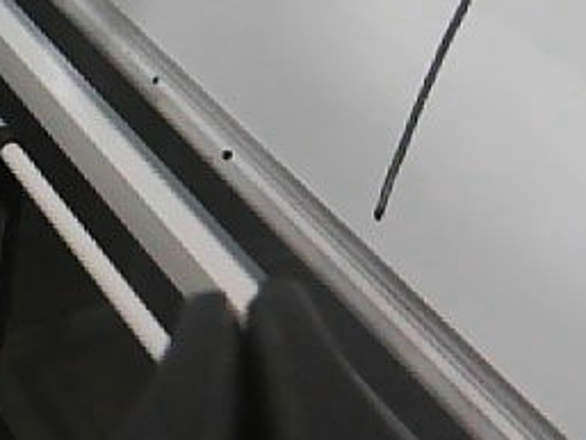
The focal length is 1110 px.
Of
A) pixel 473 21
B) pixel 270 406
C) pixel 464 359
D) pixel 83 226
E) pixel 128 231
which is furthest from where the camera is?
pixel 83 226

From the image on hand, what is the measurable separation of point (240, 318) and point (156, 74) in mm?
304

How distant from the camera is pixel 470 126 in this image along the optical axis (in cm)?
28.9

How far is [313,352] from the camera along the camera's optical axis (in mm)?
98

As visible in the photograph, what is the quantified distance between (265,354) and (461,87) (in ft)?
0.660

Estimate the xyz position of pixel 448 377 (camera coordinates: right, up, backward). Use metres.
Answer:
(0.041, -0.041, -0.307)

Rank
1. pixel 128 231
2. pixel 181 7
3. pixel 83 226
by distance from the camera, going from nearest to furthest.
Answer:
pixel 181 7 < pixel 128 231 < pixel 83 226

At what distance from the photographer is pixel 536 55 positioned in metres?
0.268

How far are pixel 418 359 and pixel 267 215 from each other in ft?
0.234

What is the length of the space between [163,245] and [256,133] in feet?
0.237

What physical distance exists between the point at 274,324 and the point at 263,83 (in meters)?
0.256

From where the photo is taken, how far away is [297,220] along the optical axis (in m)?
0.346

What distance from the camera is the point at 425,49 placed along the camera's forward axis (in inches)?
11.64

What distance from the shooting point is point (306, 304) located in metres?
0.110

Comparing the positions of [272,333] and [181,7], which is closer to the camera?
[272,333]

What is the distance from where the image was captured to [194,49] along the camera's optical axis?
0.380 meters

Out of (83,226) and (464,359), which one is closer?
(464,359)

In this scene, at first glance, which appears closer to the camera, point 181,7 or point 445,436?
point 445,436

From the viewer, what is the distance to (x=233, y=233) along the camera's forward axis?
1.256 ft

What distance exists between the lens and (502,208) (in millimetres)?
287

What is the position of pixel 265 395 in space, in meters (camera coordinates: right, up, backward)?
(-0.002, -0.014, -0.092)

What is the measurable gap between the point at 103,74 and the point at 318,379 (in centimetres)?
35.6

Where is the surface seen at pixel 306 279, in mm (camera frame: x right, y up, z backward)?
(4, -18, -352)
